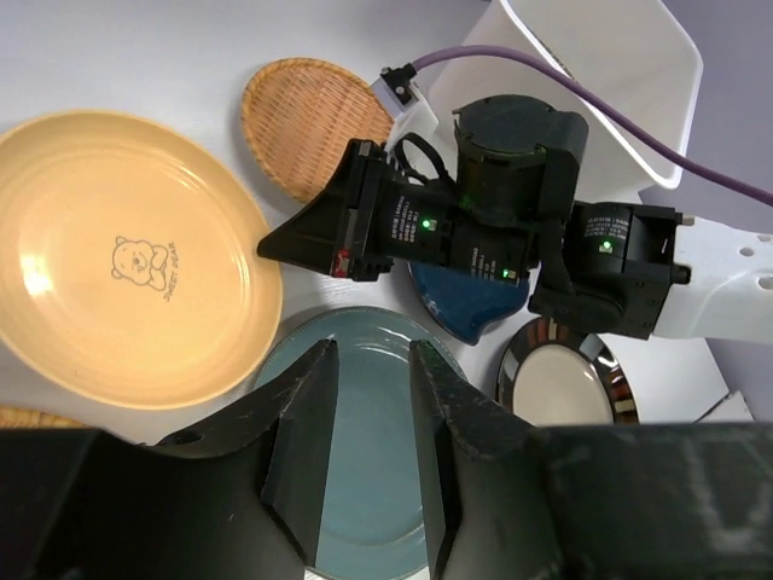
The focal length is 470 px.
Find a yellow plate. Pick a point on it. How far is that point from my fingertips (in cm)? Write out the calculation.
Where the fingertips would meet: at (371, 348), depth ≈ 14.9 cm
Yellow plate: at (140, 301), depth ≈ 34.3 cm
Ahead = object depth − fingertip depth = 34.3 − 14.9 = 19.4 cm
Right of the fingertips ≈ -17.6 cm
Down from the fingertips ≈ -1.3 cm
Distance = √(ahead² + right² + down²) = √(19.4² + (-17.6)² + (-1.3)²) = 26.2 cm
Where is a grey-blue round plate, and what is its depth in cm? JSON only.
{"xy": [371, 537], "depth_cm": 36.8}
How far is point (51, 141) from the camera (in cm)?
33.0
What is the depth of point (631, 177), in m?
0.473
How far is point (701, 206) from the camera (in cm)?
73.0
